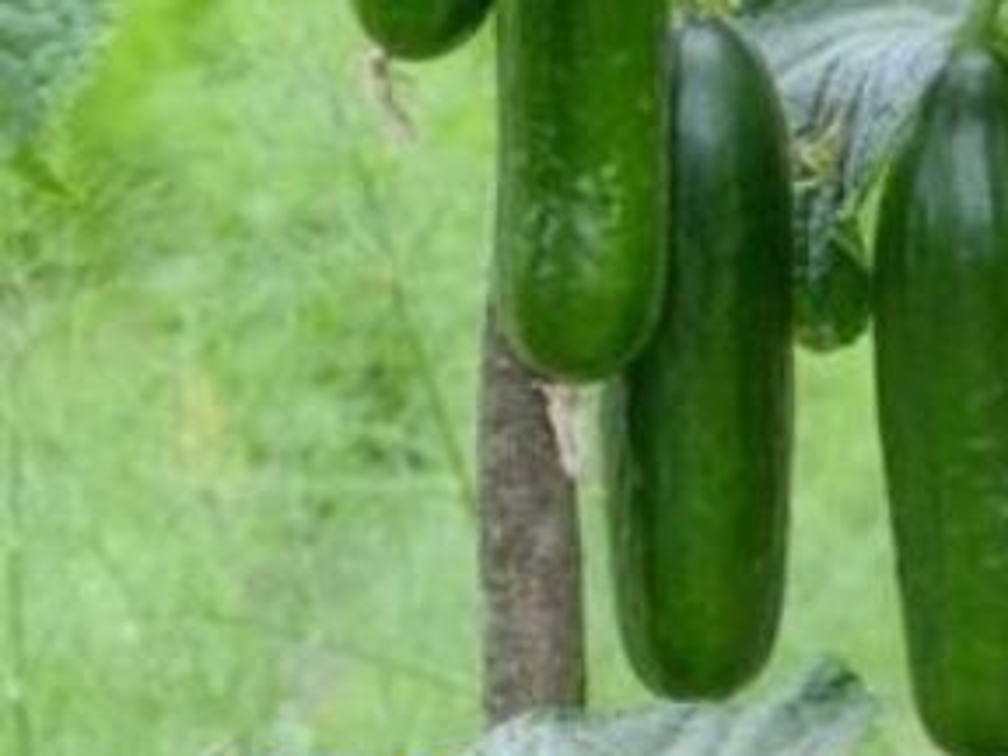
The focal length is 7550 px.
true width of the vertical wooden pole at 526,544: 0.02 metres
range to the vertical wooden pole at 526,544: 1.61 metres
